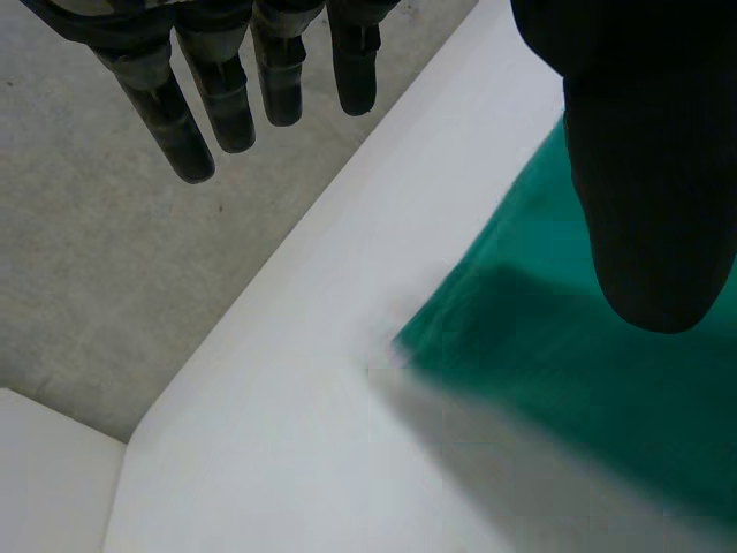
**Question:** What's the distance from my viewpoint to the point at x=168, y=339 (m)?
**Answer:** 0.657 m, roughly.

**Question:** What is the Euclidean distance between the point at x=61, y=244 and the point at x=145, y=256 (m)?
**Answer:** Straight line: 0.100 m.

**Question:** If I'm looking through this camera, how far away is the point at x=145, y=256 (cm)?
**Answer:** It's about 62.2 cm away.

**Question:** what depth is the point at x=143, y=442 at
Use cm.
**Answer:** Roughly 59.3 cm.

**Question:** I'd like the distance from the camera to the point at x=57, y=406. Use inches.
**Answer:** Roughly 24.5 in.

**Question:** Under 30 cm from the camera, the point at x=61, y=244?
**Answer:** no

